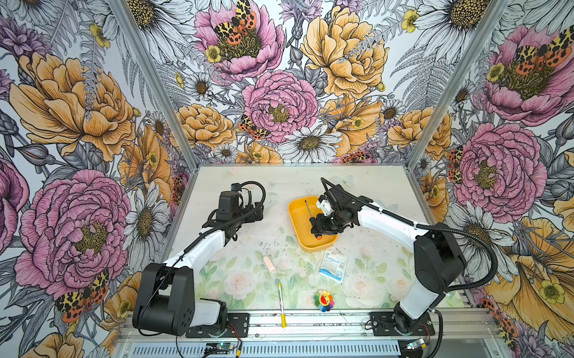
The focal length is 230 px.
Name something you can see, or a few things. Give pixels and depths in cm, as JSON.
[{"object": "white blue packet", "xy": [333, 266], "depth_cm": 87.8}, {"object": "aluminium front rail", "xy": [349, 335], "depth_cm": 74.0}, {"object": "rainbow flower toy", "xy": [323, 299], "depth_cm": 79.3}, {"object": "pink eraser", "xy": [269, 265], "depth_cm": 85.7}, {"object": "yellow white pen", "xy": [283, 318], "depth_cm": 76.6}]
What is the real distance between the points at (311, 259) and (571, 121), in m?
0.83
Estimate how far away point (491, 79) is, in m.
0.77
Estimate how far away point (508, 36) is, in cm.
70.8
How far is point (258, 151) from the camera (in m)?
1.22
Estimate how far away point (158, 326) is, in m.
0.42
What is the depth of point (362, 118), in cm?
106.1
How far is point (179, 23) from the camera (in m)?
0.78
